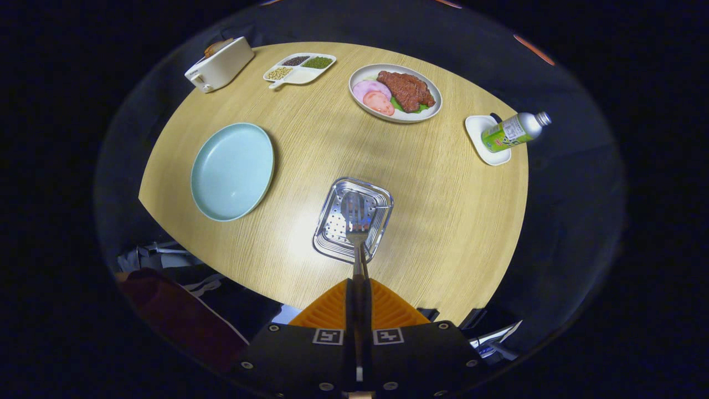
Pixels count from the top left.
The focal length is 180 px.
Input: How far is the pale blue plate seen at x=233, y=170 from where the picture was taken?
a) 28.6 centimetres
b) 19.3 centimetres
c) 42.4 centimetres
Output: a)
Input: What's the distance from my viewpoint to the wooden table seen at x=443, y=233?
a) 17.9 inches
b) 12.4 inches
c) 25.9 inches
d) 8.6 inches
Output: b)
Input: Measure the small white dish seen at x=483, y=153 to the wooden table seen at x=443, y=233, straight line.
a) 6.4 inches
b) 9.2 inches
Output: b)
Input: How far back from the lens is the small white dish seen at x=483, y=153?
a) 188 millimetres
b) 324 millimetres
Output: b)
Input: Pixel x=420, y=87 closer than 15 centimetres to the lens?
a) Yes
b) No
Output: b)
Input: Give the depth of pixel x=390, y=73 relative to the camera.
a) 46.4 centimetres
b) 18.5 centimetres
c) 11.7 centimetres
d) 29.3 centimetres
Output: d)
